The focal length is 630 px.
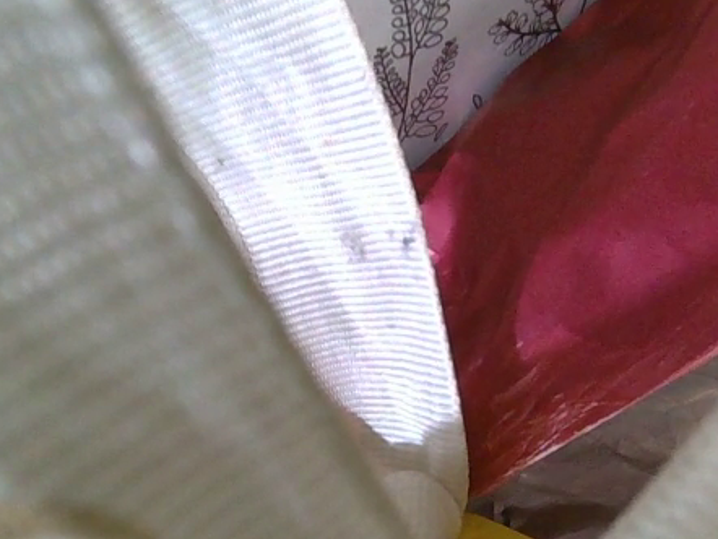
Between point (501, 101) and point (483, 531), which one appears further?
point (501, 101)

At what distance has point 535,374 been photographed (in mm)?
82

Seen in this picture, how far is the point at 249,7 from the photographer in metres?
0.066

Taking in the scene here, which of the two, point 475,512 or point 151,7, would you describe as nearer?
point 151,7

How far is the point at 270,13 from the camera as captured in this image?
0.219 ft

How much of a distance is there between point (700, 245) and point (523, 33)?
4.8 centimetres

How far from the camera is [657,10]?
0.292ft

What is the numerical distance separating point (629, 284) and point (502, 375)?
0.021 m

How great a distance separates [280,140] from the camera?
0.076 m

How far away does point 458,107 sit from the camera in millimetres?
107

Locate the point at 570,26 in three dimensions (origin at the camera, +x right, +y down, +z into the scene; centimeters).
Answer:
(3.5, -4.0, 10.4)

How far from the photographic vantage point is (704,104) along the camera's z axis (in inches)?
2.93

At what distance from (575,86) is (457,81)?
0.019 m

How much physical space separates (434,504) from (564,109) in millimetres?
59

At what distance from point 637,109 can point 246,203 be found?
0.168 feet

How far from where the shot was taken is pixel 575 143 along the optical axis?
3.40 inches

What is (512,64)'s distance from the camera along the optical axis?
0.106 meters

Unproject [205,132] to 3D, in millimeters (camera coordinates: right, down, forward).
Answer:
(-17, -15, 74)

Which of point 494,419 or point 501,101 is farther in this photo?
point 501,101

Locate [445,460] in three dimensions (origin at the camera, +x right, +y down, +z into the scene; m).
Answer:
(0.012, 0.026, 0.083)
